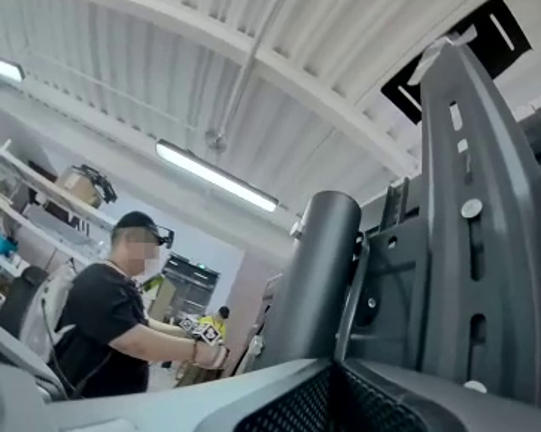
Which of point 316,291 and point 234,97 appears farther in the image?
point 234,97

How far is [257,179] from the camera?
95.98 inches

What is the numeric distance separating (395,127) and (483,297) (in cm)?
163.2

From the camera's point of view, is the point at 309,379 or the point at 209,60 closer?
the point at 309,379

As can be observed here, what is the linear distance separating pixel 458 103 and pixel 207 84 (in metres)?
1.959

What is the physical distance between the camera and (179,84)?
71.42 inches

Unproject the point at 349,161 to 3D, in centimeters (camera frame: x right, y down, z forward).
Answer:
(62.7, -46.5, 178.1)

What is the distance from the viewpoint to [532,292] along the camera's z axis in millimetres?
47

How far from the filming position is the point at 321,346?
116 mm

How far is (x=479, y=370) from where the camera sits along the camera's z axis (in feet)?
0.173

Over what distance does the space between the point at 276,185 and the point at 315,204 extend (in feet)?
7.373

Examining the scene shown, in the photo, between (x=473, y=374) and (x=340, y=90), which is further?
(x=340, y=90)

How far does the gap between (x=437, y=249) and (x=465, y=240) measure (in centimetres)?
1.6

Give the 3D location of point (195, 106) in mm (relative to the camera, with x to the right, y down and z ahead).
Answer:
(-664, -931, 1950)

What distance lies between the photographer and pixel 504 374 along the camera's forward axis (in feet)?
0.138

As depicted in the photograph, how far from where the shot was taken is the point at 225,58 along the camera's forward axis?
4.956 ft

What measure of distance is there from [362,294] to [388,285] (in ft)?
0.060

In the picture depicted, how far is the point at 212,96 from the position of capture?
180.6 centimetres

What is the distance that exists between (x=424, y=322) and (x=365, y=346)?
0.040m

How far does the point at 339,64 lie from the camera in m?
1.235

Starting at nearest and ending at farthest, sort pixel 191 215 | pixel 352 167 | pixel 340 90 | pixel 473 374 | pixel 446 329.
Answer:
pixel 473 374
pixel 446 329
pixel 340 90
pixel 352 167
pixel 191 215

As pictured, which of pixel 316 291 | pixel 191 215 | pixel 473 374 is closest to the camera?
pixel 473 374

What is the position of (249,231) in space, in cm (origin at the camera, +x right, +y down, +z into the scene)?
(-26.1, 19.1, 288.8)
